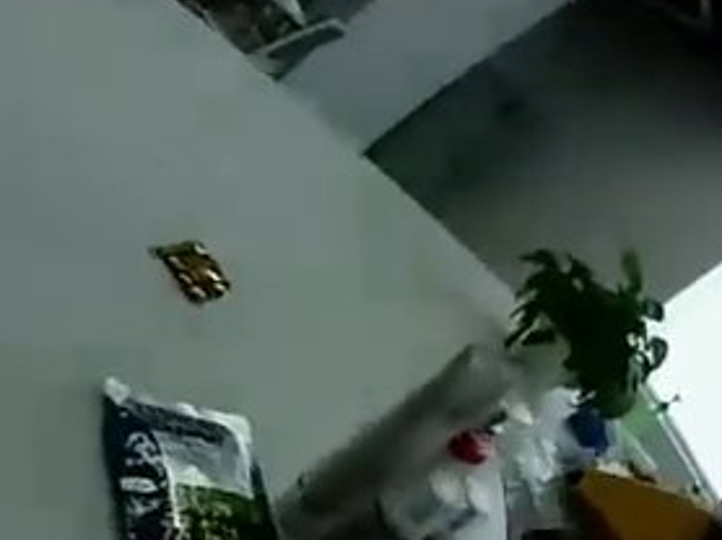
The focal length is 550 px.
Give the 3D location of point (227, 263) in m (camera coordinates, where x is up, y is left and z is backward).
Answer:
(0.010, 0.130, -0.523)

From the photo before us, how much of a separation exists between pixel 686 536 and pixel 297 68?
3.07m

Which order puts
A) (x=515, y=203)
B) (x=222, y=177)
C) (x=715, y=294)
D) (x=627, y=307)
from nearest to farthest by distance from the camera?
1. (x=222, y=177)
2. (x=627, y=307)
3. (x=715, y=294)
4. (x=515, y=203)

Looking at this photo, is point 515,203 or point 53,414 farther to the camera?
point 515,203

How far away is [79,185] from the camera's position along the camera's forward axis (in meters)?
0.42

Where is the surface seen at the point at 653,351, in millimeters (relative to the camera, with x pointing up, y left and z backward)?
(-175, -676, -1141)

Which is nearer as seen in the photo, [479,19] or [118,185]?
[118,185]

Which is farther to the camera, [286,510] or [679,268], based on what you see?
[679,268]

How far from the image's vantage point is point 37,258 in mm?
332

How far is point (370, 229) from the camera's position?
3.184 ft

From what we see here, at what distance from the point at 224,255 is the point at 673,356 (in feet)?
8.05

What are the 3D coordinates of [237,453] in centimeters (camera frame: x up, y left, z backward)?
(-11.8, 8.8, -35.4)

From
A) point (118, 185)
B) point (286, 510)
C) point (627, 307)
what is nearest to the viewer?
point (286, 510)

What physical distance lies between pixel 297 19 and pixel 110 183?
7.310 ft

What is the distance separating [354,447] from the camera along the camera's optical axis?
1.046 feet

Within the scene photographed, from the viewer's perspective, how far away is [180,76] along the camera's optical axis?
74.2 centimetres

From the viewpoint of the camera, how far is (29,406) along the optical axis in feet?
0.85

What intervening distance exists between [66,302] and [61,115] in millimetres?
223

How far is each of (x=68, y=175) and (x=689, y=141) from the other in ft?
10.40

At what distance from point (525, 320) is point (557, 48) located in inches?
126.98

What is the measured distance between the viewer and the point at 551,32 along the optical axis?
3730 mm

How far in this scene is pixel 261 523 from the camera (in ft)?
1.05

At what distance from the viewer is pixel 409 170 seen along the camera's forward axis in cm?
385.9
